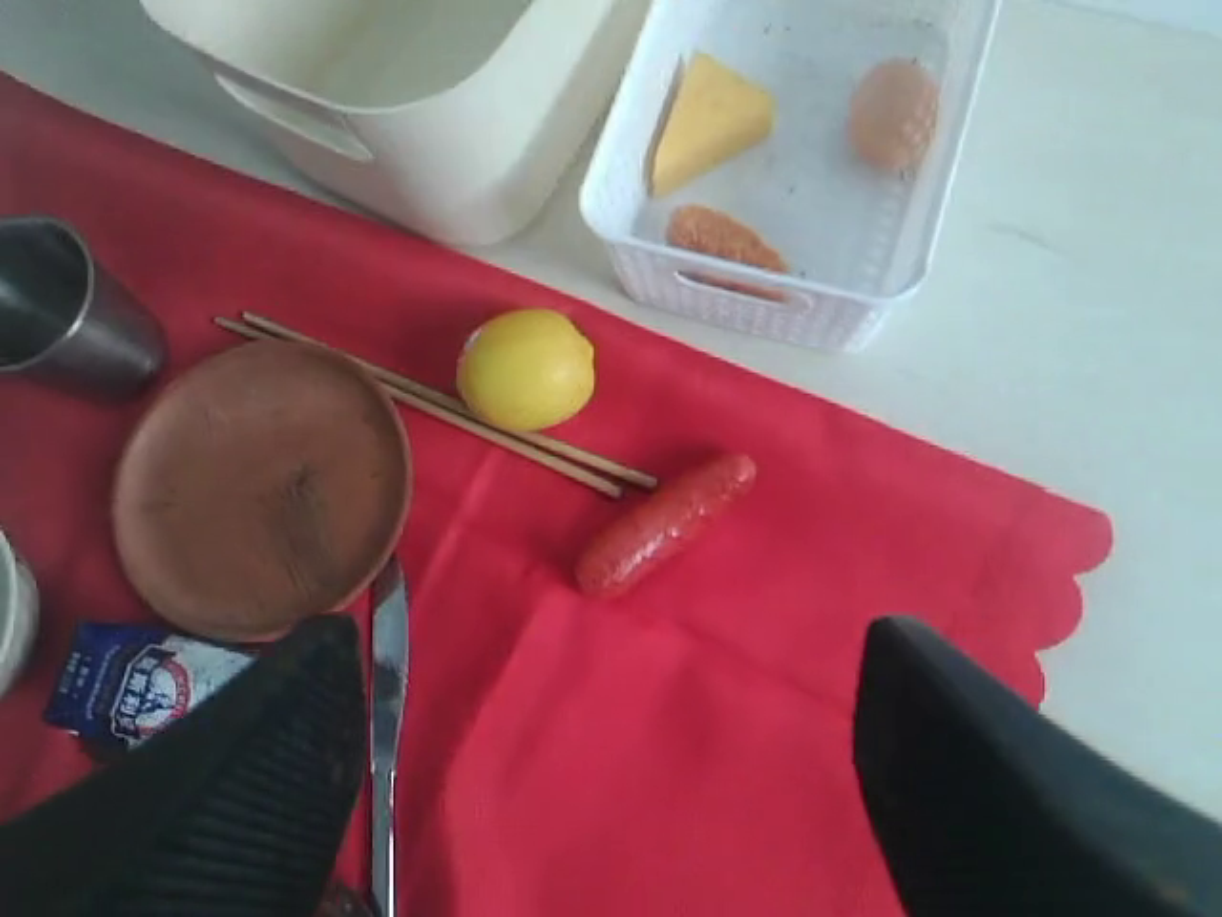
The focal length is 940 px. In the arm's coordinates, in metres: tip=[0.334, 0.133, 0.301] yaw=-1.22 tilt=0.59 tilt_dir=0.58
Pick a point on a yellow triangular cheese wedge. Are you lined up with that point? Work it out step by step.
Yellow triangular cheese wedge: pixel (722, 113)
Going straight down, the gripper lands at: (697, 644)
Gap right in the picture ≈ 0.013 m
Gap up in the picture ≈ 0.256 m
Picture right, in the arm's axes = (cos(yaw), sin(yaw)) = (cos(-1.22), sin(-1.22)) = (0.344, -0.939)
Picture up, in the arm's axes = (-sin(yaw), cos(yaw)) = (0.939, 0.344)
Move = gap right · picture right + gap up · picture up = 0.013 · (0.344, -0.939) + 0.256 · (0.939, 0.344) = (0.245, 0.076) m
New position = tip + move = (0.334, 0.133) + (0.245, 0.076) = (0.579, 0.209) m
Length of the move = √(0.245² + 0.076²) = 0.257 m
Lined up (within 0.02 m)? 0.257 ≥ 0.02, so no
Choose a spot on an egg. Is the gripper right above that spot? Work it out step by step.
Egg: pixel (892, 109)
Going straight down, the gripper lands at: (697, 644)
Gap right in the picture ≈ 0.093 m
Gap up in the picture ≈ 0.251 m
Picture right, in the arm's axes = (cos(yaw), sin(yaw)) = (cos(-1.22), sin(-1.22)) = (0.344, -0.939)
Picture up, in the arm's axes = (-sin(yaw), cos(yaw)) = (0.939, 0.344)
Move = gap right · picture right + gap up · picture up = 0.093 · (0.344, -0.939) + 0.251 · (0.939, 0.344) = (0.268, -0.001) m
New position = tip + move = (0.334, 0.133) + (0.268, -0.001) = (0.602, 0.132) m
Length of the move = √(0.268² + (-0.001)²) = 0.268 m
Lined up (within 0.02 m)? 0.268 ≥ 0.02, so no
